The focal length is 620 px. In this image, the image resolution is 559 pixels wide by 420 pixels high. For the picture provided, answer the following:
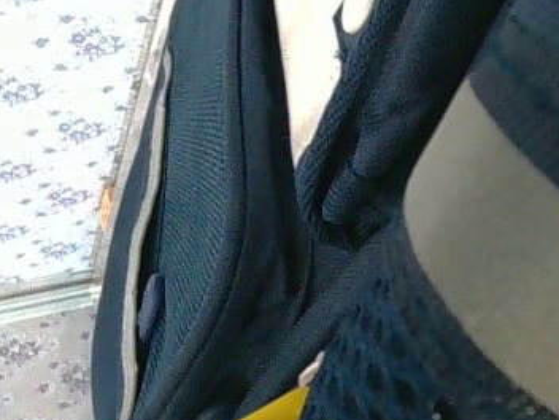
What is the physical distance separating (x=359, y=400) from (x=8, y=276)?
2.833ft

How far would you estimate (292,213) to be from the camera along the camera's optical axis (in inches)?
6.08

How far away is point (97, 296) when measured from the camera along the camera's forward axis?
2.941 feet

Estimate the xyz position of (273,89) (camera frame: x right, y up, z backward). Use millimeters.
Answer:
(-1, 34, -176)

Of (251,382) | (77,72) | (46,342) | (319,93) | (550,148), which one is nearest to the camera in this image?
(550,148)

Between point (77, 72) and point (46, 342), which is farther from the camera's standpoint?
point (46, 342)

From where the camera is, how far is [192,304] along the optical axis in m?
0.169

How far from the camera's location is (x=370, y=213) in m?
0.122

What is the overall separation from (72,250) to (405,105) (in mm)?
803

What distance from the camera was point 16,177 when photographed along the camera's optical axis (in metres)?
0.696

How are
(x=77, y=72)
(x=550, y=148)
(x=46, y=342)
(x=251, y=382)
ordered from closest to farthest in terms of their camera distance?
(x=550, y=148), (x=251, y=382), (x=77, y=72), (x=46, y=342)

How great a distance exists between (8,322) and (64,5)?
485 mm

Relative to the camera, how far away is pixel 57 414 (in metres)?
0.809

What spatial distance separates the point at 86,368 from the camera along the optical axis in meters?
0.854

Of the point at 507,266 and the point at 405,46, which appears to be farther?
the point at 405,46

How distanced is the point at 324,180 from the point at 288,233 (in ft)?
0.099

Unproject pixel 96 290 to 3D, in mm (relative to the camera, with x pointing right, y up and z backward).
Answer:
(-251, -110, -892)

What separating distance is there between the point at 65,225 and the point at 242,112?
67.5 centimetres

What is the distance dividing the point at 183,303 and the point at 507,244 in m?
0.144

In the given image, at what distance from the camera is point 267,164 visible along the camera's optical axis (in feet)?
0.530

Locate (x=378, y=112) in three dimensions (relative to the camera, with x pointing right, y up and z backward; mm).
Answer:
(18, 17, -109)

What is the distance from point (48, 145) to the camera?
2.202 feet

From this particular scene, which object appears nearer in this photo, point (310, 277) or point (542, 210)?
point (542, 210)
